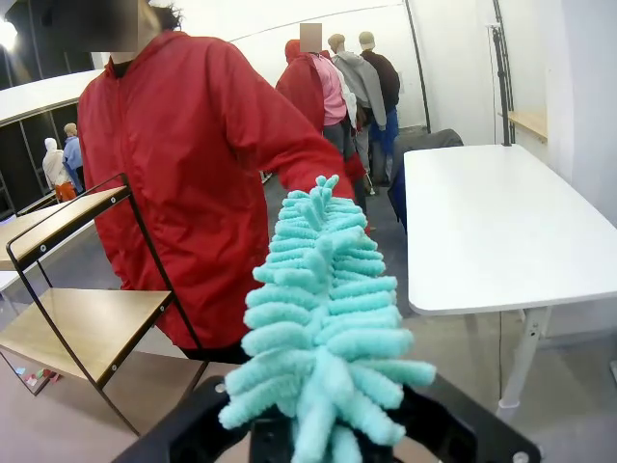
- Which is closer to the camera if you compare the spot at column 53, row 399 and the spot at column 327, row 69?
- the spot at column 53, row 399
- Which is closer to the camera if you compare the spot at column 59, row 163 and the spot at column 89, row 416?
- the spot at column 89, row 416
- Which is closer to the camera if you compare the spot at column 589, row 383 and the spot at column 394, row 13?
- the spot at column 589, row 383
- Find the depth of the spot at column 548, row 353. (in cm)
- about 129cm
- In three-dimensional space, how far apart are the spot at column 327, row 69 and the spot at column 589, row 383? (in cm)
- about 233cm
